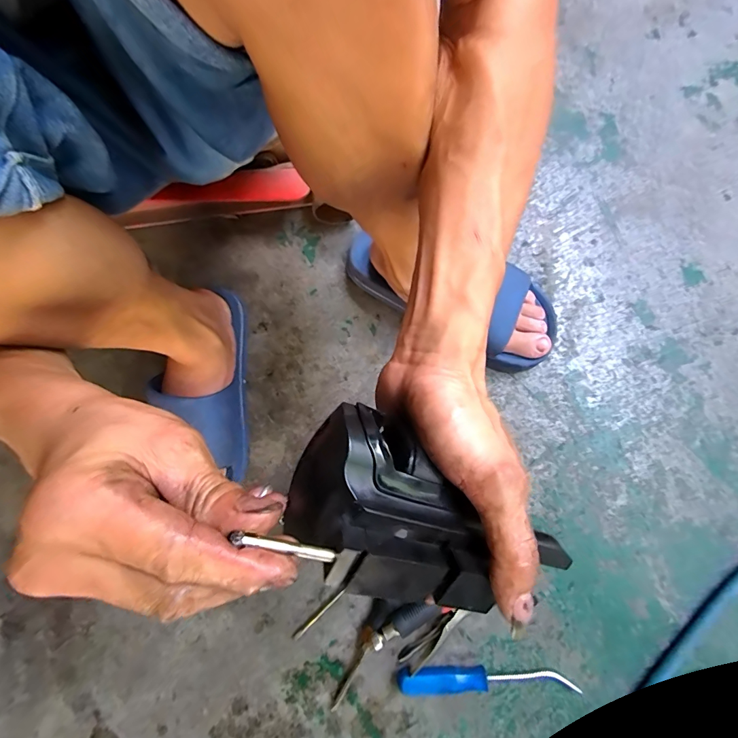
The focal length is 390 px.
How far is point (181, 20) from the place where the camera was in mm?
173

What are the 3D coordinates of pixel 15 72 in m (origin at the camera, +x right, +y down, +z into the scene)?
(-0.146, -0.123, 0.161)

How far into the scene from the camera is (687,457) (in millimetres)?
470

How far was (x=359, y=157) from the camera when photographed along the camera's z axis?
23.1 centimetres

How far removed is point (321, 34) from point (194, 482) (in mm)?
190

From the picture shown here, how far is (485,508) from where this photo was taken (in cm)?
17.8

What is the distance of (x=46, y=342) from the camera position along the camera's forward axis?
24.8cm

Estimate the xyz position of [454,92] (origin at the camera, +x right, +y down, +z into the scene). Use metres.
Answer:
(0.049, -0.157, 0.222)

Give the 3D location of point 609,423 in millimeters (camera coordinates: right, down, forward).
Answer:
(298, 67, 482)

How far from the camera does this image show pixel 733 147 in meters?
0.554

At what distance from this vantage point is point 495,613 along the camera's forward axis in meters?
0.465

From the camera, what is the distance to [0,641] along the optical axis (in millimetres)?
503

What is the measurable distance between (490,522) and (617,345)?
42.8cm

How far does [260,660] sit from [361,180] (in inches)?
21.27

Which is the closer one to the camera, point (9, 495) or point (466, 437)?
point (466, 437)

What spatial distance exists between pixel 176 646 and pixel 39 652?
18.1cm

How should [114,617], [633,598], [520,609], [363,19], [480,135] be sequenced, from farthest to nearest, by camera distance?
[114,617], [633,598], [480,135], [520,609], [363,19]

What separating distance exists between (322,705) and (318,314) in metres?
0.476

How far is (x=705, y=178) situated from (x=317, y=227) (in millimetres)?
539

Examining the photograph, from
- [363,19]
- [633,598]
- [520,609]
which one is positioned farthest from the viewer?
[633,598]

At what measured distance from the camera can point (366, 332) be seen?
1.724 ft

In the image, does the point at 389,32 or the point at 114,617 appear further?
the point at 114,617
